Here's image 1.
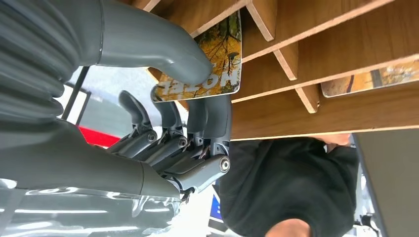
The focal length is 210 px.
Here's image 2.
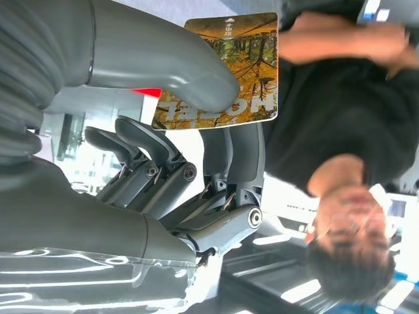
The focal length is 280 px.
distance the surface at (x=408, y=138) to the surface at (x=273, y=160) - 31.3 cm
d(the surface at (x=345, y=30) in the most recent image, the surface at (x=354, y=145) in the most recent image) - 24.4 cm
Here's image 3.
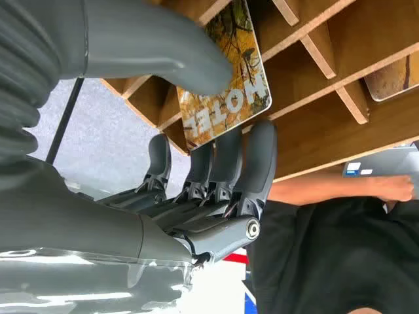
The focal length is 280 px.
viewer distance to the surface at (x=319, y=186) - 59.3 cm
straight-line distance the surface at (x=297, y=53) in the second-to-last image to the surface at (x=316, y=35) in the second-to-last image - 5.3 cm
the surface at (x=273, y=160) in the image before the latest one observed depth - 65.9 cm
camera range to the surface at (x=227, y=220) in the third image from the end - 62.2 cm
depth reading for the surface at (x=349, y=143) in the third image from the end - 66.0 cm
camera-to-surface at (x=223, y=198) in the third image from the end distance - 65.3 cm
